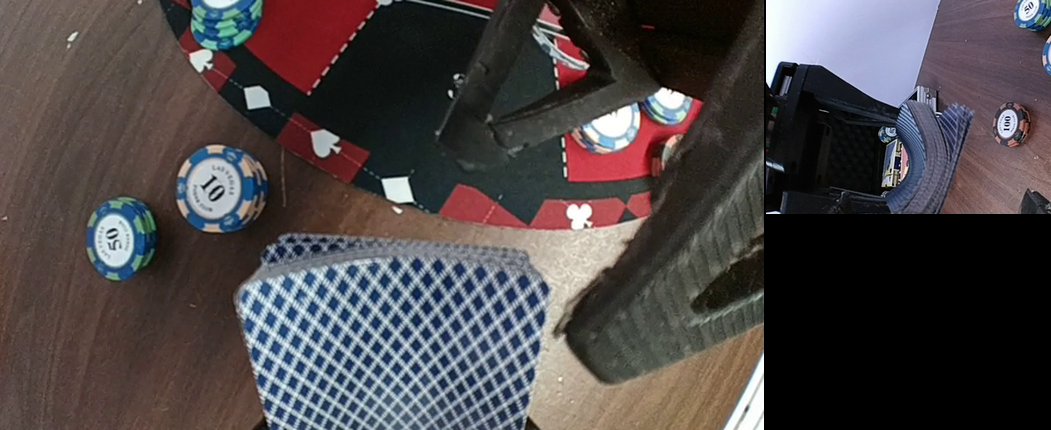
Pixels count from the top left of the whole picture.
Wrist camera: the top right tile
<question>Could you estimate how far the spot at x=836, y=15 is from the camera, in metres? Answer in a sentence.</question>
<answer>The camera sees the spot at x=836, y=15 at a depth of 0.452 m.</answer>
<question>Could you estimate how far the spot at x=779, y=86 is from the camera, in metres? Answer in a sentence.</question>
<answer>The camera sees the spot at x=779, y=86 at a depth of 0.139 m.</answer>
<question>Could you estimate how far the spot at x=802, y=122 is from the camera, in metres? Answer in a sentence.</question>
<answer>The camera sees the spot at x=802, y=122 at a depth of 0.139 m.</answer>
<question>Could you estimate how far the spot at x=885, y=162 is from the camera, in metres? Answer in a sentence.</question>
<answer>The camera sees the spot at x=885, y=162 at a depth of 0.463 m.</answer>
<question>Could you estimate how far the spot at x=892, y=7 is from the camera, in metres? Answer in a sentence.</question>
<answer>The camera sees the spot at x=892, y=7 at a depth of 0.471 m.</answer>
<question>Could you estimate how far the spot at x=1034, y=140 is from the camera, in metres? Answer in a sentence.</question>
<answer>The camera sees the spot at x=1034, y=140 at a depth of 0.174 m.</answer>
